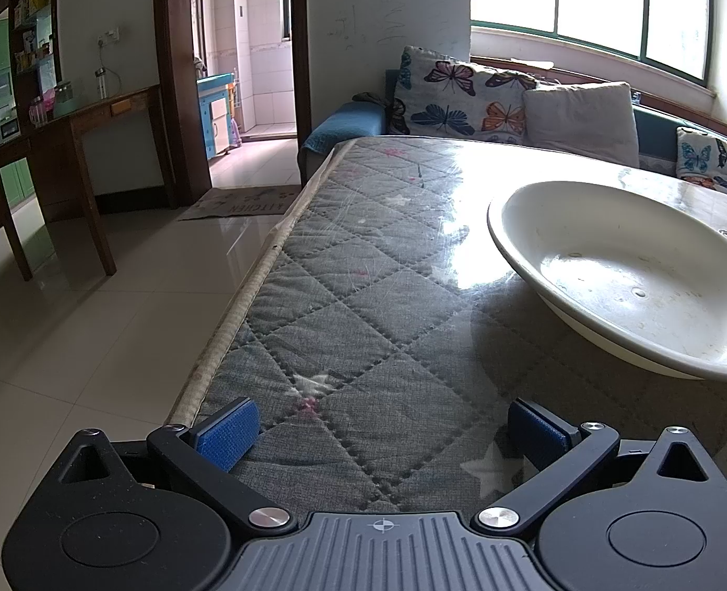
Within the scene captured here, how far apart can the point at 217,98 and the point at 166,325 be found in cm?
221.9

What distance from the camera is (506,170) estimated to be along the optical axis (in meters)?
0.427

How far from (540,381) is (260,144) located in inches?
135.04

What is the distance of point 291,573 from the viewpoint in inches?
1.74

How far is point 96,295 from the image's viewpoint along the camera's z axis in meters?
1.413

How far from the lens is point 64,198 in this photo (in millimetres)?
2070

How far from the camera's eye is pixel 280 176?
2341 millimetres

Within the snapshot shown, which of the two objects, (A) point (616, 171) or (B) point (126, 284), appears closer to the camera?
(A) point (616, 171)

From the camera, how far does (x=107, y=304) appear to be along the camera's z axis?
1356 mm

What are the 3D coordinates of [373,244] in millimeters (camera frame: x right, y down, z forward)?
(7, -36, 275)

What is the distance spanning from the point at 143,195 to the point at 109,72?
82.4 centimetres

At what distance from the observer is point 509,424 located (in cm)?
13.9

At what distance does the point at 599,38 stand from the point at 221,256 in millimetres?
2733

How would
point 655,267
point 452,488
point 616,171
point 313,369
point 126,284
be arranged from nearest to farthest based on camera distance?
point 452,488 → point 313,369 → point 655,267 → point 616,171 → point 126,284

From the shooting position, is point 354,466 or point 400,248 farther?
point 400,248

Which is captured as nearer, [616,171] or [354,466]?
[354,466]

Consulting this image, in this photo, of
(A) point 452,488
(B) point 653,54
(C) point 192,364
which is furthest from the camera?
(B) point 653,54

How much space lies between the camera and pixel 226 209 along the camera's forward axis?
198.8cm

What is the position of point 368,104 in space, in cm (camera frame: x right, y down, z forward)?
(1.3, -82.0, 153.4)

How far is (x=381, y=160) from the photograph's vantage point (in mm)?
448

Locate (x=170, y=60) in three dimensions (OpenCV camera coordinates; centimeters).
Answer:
(-105.4, -127.0, 164.0)

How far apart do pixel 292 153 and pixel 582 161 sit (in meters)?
2.591
